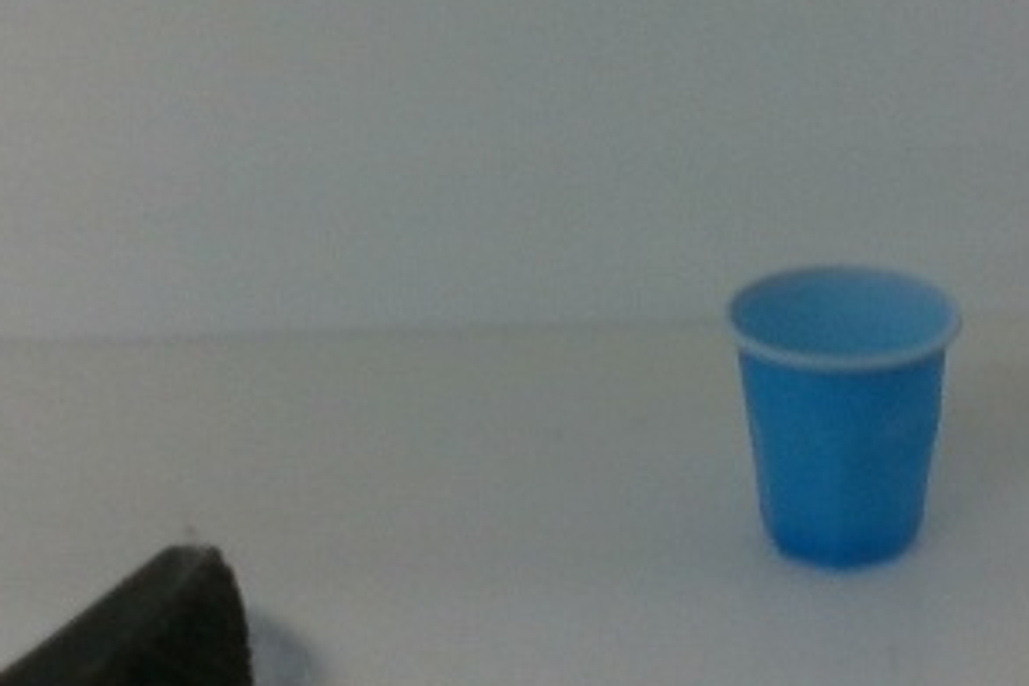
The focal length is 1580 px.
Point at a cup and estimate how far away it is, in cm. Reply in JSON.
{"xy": [862, 379], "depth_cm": 44.4}
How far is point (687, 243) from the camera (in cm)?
65.0
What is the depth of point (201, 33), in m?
0.617
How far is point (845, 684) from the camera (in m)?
0.437
